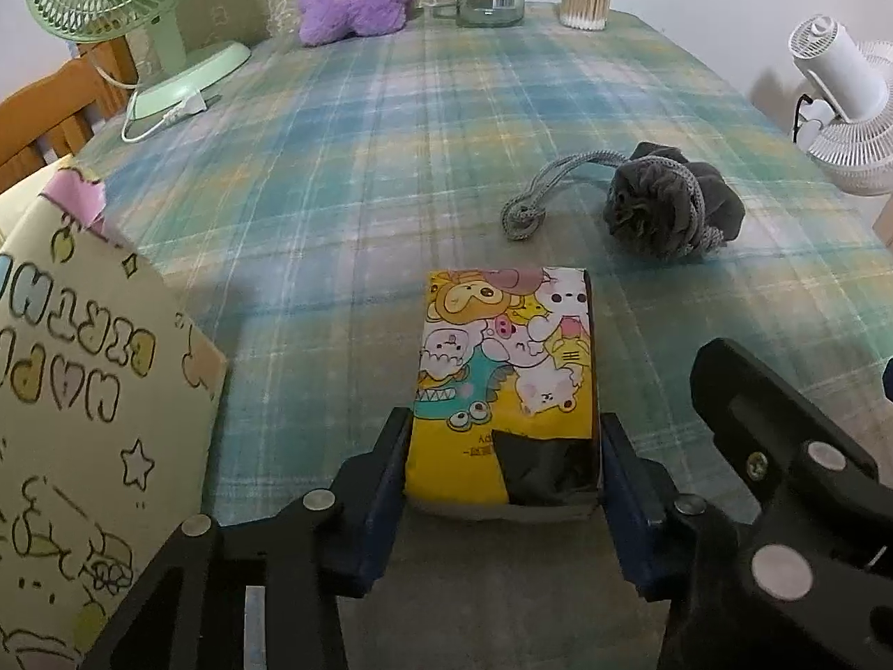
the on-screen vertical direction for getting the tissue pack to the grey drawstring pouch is up
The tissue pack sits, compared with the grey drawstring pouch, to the left in the photo.
